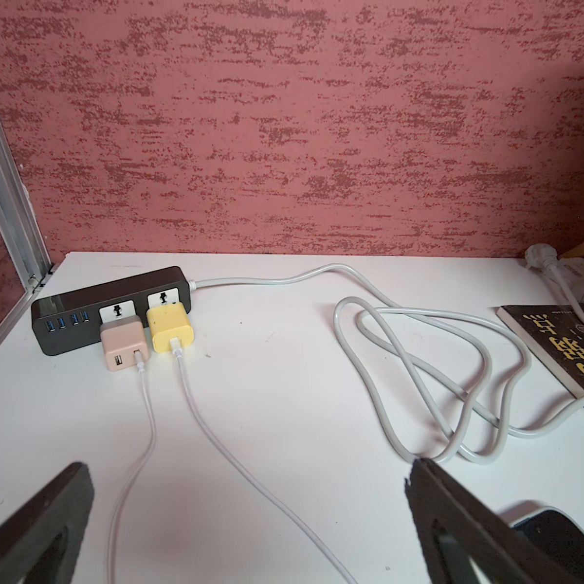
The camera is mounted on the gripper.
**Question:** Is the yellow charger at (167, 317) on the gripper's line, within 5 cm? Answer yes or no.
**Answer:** no

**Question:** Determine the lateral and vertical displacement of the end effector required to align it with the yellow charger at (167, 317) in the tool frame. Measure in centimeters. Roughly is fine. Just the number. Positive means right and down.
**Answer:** [-9, 9]

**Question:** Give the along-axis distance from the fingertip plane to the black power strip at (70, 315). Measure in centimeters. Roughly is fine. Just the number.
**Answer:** 22

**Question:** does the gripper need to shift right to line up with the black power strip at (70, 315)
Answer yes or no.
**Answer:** no

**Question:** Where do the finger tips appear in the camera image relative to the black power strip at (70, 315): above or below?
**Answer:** below

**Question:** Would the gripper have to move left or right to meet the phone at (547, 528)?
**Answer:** right

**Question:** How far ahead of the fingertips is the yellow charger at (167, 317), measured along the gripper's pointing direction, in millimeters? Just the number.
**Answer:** 238

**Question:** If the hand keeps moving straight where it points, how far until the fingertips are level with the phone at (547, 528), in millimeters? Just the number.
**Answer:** 68

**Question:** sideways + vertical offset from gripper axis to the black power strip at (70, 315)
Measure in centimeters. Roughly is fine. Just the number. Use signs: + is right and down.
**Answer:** [-18, 8]

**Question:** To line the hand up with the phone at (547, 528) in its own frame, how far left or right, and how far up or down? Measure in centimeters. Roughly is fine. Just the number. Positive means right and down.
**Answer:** [20, 15]

